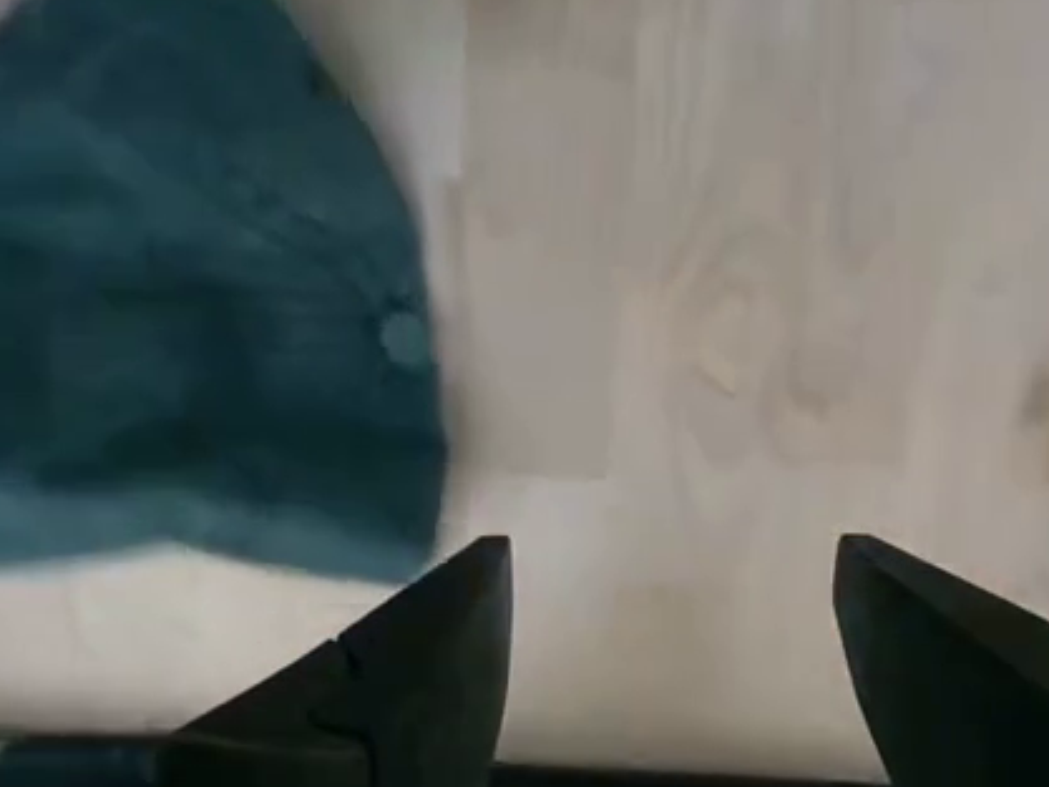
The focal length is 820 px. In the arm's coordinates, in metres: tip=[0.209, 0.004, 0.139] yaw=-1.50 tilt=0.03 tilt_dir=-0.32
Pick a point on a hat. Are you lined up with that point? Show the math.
Hat: pixel (111, 365)
Going straight down, the gripper lands at: (624, 326)
Error right in the image ≈ -0.140 m
Error up in the image ≈ -0.002 m
Image right, in the arm's axes = (cos(yaw), sin(yaw)) = (cos(-1.50), sin(-1.50)) = (0.071, -0.997)
Image up, in the arm's axes = (-sin(yaw), cos(yaw)) = (0.997, 0.071)
Move = error right × image right + error up × image up = -0.140 × (0.071, -0.997) + (-0.002) × (0.997, 0.071) = (-0.012, 0.139) m
Target = tip + move = (0.209, 0.004) + (-0.012, 0.139) = (0.197, 0.143) m
Distance to move = √((-0.012)² + 0.139²) = 0.140 m
Lined up (within 0.02 m)? 0.140 ≥ 0.02, so no
